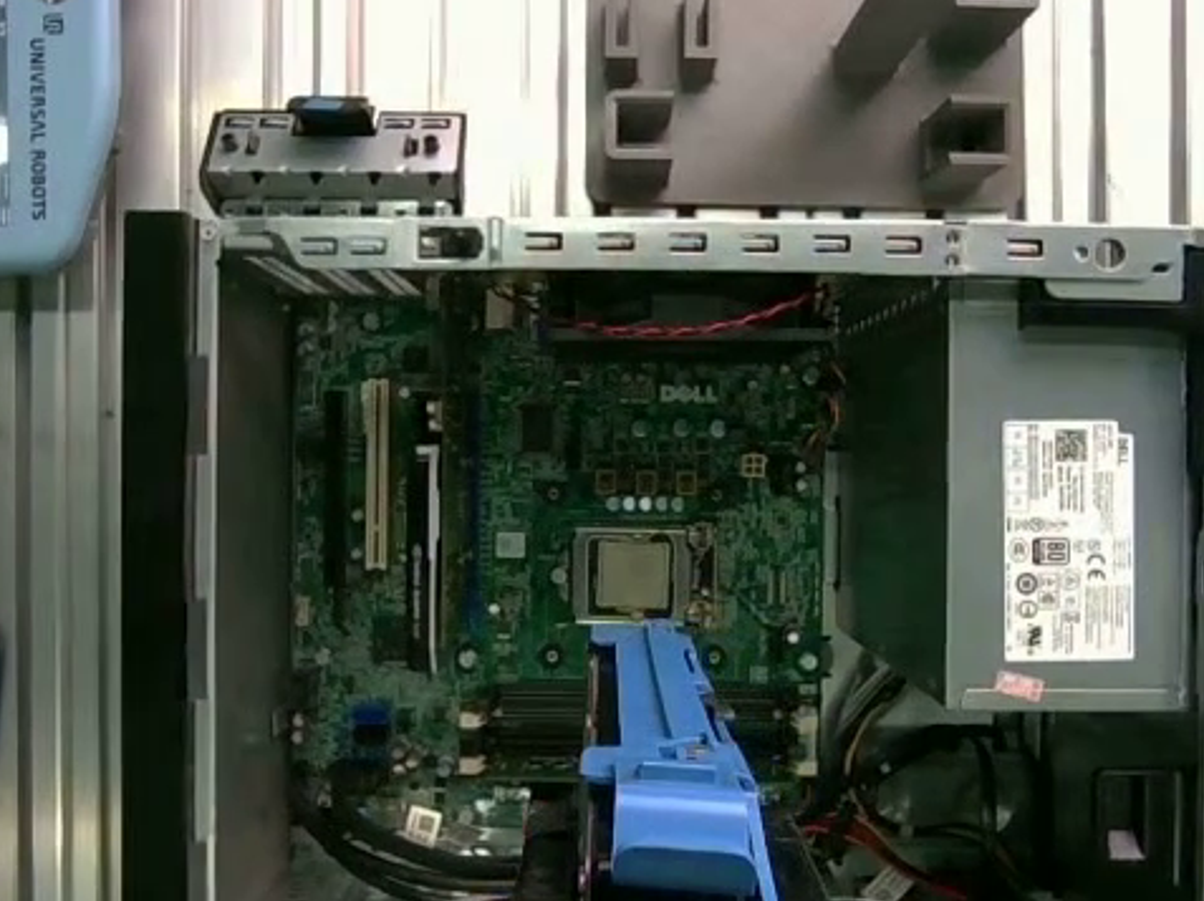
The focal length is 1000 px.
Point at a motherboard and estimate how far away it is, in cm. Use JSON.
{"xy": [516, 480], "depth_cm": 45.8}
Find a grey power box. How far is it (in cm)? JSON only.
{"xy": [1010, 599], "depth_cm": 31.9}
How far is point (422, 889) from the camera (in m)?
0.388
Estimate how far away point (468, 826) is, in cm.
44.2
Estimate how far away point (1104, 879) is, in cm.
39.3
